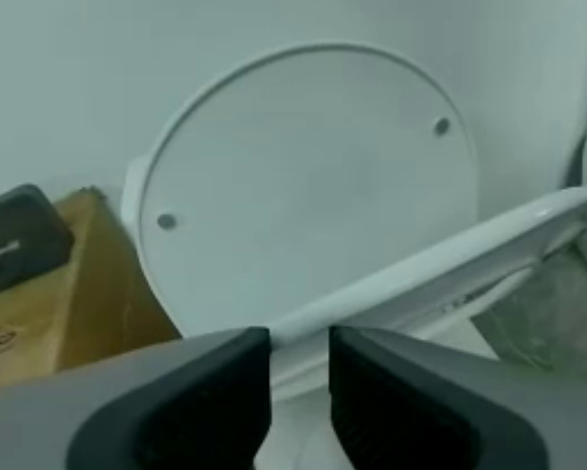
### I'm wondering how far the lid at (309,179) is from the surface at (220,46). Reply in plain English.
Straight-line distance, the surface at (220,46) to the lid at (309,179): 0.254m.

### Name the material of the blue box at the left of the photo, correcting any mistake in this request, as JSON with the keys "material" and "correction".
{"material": "cardboard", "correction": "The box is brown, not blue."}

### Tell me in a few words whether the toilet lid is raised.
Yes, it's raised

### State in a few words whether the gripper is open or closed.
Partly open

### At what distance from the camera does the lid at (309,179) appear? Reply in plain English.
Along the camera's viewing axis, the lid at (309,179) is 0.317m out.

### I'm trying to figure out if the surface at (220,46) or the surface at (161,142) is closer to the camera. Which? Reply in plain English.
Looking at the surface at (220,46) and the surface at (161,142), the camera sits closer to the surface at (161,142).

